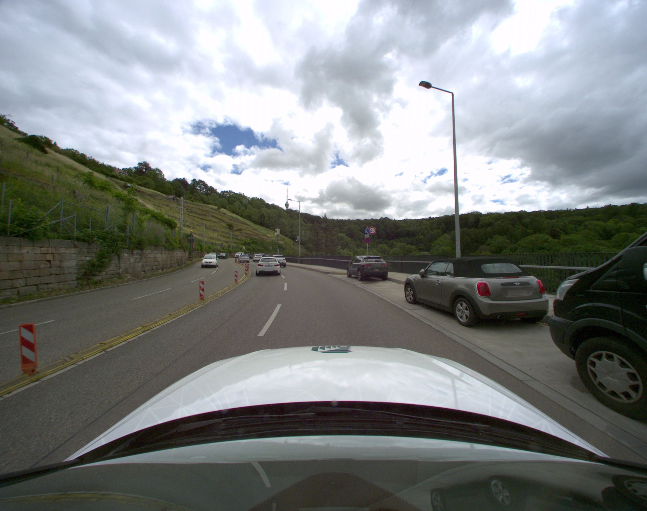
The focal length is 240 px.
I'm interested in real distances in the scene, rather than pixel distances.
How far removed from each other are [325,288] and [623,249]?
9376mm

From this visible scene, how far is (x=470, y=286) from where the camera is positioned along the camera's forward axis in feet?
16.2

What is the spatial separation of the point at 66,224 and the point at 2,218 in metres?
2.14

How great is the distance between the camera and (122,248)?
14.5 metres

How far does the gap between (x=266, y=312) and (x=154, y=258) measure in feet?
53.8

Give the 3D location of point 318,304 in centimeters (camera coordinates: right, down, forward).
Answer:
(-29, 153, 737)

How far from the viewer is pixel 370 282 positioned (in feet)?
44.1

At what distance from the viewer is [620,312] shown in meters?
2.22

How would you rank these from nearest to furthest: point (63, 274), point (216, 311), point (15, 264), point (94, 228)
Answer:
1. point (216, 311)
2. point (15, 264)
3. point (63, 274)
4. point (94, 228)

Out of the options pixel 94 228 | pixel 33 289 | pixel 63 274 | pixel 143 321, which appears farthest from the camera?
pixel 94 228

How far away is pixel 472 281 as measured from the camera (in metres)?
4.94

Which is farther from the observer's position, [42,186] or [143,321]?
[42,186]

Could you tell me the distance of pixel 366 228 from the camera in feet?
63.0

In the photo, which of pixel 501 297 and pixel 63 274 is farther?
pixel 63 274

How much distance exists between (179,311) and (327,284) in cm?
707

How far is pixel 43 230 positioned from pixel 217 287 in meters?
6.85

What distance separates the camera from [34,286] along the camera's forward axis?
9.24 m

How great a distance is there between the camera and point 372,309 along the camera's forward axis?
680 cm

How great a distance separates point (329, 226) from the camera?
47.7 meters

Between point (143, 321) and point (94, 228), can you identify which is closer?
point (143, 321)

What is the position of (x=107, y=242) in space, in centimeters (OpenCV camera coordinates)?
(-1235, -63, 1356)

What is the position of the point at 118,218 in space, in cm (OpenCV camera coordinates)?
(-1613, -270, 1866)

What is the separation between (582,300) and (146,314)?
8.82 m
